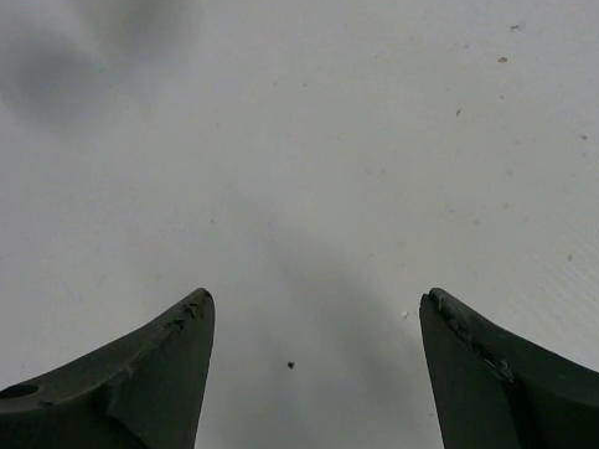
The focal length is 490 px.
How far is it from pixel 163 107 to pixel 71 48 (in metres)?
0.103

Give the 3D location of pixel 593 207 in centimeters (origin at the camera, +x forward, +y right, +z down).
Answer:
(25.7, 16.1, -0.9)

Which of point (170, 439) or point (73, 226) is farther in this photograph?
point (73, 226)

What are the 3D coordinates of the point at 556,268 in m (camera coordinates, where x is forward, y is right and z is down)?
(0.250, 0.136, 0.024)

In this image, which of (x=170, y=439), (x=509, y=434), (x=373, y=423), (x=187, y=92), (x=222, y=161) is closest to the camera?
(x=509, y=434)

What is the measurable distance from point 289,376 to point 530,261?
0.144 meters

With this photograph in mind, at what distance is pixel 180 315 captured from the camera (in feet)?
0.391

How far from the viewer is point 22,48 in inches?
15.20

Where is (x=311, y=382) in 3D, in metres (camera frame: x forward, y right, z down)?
(0.257, 0.006, 0.084)

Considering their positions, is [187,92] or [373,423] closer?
[373,423]

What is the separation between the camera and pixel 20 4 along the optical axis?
1.327ft

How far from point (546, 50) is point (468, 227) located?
130 mm

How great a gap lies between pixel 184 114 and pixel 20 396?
0.926 ft

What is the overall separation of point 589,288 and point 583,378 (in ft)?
0.650

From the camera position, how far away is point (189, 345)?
119mm

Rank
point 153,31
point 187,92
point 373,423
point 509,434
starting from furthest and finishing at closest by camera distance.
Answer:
1. point 153,31
2. point 187,92
3. point 373,423
4. point 509,434

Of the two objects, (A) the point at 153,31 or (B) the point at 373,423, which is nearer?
(B) the point at 373,423

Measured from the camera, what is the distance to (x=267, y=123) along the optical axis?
31.8 cm

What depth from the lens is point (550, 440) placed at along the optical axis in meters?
0.065

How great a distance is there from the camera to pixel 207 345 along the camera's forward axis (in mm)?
139

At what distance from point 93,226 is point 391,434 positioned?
0.727 feet

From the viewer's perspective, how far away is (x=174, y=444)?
107 millimetres

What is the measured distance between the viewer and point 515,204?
0.267 m
